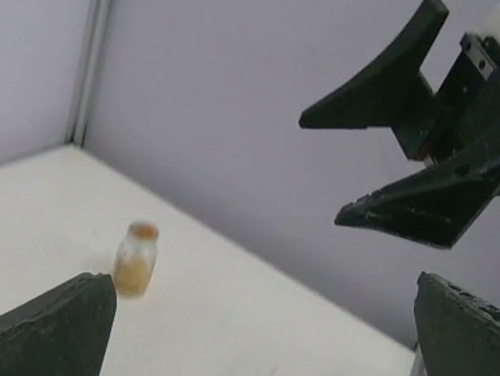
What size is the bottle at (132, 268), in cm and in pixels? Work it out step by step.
Actual span ≈ 10.8 cm
Endpoints: (124, 298), (146, 222)
Span in pixels = √((146 - 124)² + (298 - 222)²) = 79 px
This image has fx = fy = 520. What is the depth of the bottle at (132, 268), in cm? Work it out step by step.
Depth = focal length × actual span / span in pixels = 520 × 10.8 / 79 = 71.1 cm
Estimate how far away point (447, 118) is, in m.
0.35
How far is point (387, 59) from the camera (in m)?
0.36
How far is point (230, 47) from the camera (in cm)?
80.4
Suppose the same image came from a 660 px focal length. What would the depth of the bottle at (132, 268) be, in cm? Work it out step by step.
Depth = focal length × actual span / span in pixels = 660 × 10.8 / 79 = 90.2 cm
